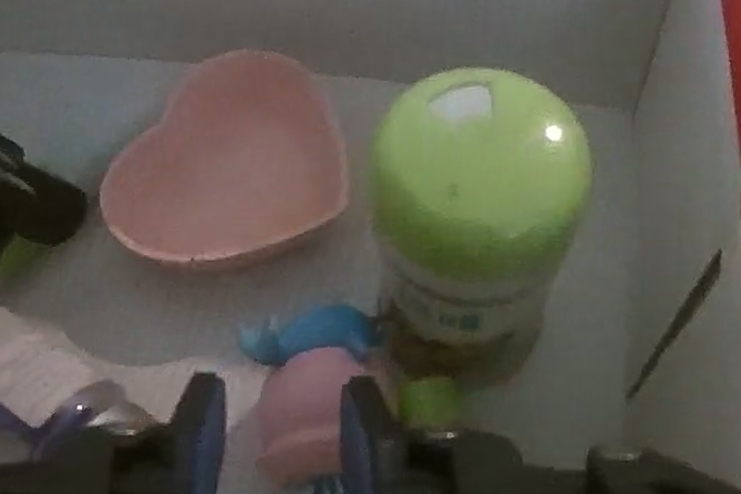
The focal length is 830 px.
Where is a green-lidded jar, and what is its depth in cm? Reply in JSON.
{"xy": [476, 222], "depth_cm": 14.9}
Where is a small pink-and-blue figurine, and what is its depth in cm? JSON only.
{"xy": [310, 410], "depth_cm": 18.5}
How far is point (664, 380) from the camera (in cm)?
16.7
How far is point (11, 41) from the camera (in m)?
0.298
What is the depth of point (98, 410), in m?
0.184
